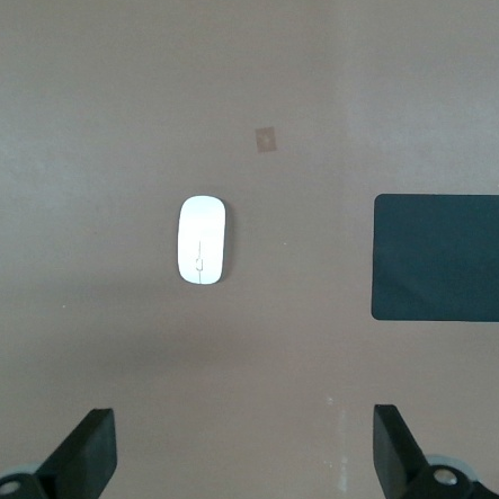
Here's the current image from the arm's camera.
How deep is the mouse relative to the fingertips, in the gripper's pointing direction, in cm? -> Approximately 39.4 cm
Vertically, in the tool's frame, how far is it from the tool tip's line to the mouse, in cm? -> 5.9 cm up
